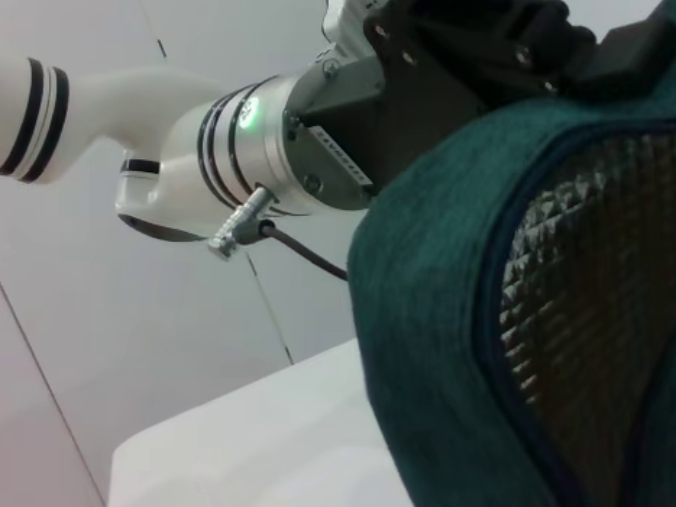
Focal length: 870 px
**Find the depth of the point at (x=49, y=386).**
1.39 meters

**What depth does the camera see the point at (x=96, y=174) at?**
1.33 meters

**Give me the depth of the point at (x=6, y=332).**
1.37 meters

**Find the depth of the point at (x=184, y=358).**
1.41 meters

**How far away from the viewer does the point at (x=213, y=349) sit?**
1.42 meters

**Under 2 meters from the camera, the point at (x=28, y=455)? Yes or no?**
yes

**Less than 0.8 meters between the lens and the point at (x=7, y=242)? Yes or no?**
no

